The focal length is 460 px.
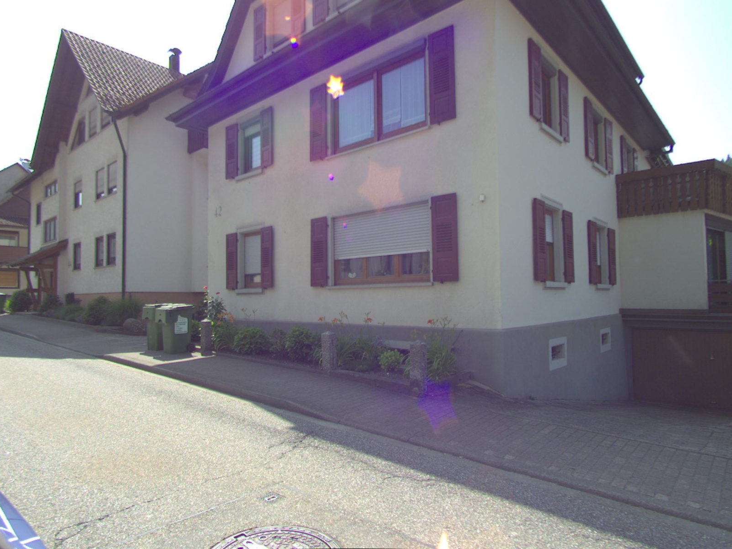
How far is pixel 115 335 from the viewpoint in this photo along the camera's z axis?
569 inches

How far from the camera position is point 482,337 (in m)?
7.44

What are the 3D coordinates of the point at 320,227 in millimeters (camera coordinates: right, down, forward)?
(-1011, -1011, 10043)

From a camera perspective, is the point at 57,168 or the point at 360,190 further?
the point at 57,168

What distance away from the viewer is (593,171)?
1147 cm

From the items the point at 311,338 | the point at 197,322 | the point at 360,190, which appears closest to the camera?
the point at 311,338

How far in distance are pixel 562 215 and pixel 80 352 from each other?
11.5 metres

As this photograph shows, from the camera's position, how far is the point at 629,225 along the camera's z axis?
13287mm

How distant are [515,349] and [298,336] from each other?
388cm

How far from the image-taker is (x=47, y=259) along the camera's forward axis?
22.7 m

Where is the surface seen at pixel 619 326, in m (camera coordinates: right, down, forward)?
(6.89, 1.37, 12.62)

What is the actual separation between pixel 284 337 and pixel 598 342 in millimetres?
7421

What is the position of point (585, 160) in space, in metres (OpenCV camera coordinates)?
(5.26, -2.66, 11.06)

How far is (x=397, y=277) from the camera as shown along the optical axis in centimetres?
883

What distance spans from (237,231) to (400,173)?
5506 millimetres

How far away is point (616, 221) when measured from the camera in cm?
1316

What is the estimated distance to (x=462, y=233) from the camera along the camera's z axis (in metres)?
7.79

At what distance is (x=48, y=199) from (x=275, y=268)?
62.0ft

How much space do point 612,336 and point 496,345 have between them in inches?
256

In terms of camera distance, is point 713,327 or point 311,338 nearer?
point 311,338

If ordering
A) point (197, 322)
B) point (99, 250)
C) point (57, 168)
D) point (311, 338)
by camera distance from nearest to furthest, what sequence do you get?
point (311, 338), point (197, 322), point (99, 250), point (57, 168)

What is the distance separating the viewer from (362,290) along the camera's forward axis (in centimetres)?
921

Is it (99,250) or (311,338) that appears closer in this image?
(311,338)
